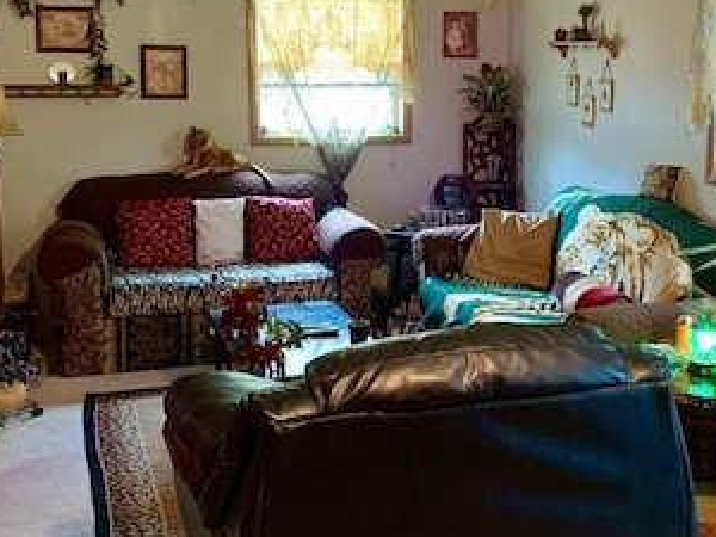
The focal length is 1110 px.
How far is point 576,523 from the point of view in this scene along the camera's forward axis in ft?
7.90

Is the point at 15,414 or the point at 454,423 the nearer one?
the point at 454,423

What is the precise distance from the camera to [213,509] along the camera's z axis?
94.8 inches

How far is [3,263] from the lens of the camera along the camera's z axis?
21.2 feet

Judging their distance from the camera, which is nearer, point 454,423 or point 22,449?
point 454,423

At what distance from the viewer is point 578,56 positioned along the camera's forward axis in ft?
20.1

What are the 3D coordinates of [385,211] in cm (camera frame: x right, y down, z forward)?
(18, -37, 711)

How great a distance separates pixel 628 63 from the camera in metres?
5.57

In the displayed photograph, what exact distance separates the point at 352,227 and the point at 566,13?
5.78 ft

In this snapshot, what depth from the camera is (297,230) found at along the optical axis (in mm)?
6389

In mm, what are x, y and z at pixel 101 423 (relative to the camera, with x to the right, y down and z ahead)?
(-1096, 664, 5017)

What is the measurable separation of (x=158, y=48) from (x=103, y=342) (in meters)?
1.83

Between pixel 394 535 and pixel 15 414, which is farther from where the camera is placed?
pixel 15 414

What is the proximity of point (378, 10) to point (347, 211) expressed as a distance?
4.30 feet

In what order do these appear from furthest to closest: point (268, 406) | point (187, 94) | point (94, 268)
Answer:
point (187, 94) → point (94, 268) → point (268, 406)

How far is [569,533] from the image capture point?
7.91ft

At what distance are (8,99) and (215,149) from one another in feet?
3.80

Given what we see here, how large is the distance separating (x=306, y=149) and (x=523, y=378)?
474cm

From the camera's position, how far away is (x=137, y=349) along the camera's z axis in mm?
5829

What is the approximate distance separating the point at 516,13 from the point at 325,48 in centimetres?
126

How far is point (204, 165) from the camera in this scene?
6.62 metres

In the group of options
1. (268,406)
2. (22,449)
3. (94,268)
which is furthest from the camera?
(94,268)

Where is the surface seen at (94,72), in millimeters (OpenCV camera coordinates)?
(-1482, -1116, 6451)
